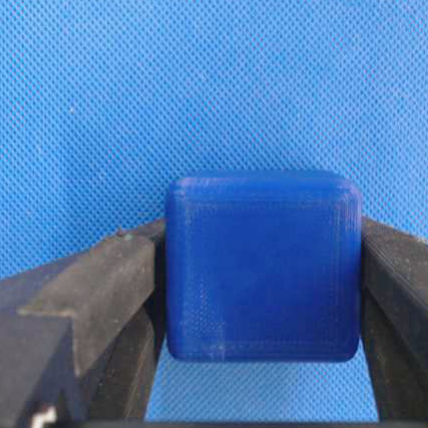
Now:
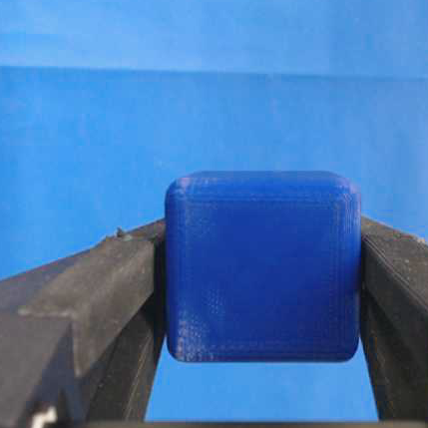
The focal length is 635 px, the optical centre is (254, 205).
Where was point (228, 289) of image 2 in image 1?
moved
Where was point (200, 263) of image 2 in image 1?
moved
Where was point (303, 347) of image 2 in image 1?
moved
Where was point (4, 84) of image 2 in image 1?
out of view
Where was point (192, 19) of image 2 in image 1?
out of view
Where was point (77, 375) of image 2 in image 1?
on the gripper
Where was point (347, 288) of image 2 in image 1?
moved
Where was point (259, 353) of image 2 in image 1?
moved
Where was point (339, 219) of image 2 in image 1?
moved
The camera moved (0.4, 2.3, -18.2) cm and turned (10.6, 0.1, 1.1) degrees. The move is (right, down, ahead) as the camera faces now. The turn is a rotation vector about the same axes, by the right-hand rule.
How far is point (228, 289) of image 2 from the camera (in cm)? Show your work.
Match in image 1: it moved, so can't triangulate
Depth ≈ 13.2 cm
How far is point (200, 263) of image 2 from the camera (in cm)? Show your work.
Match in image 1: it moved, so can't triangulate
Depth ≈ 13.2 cm
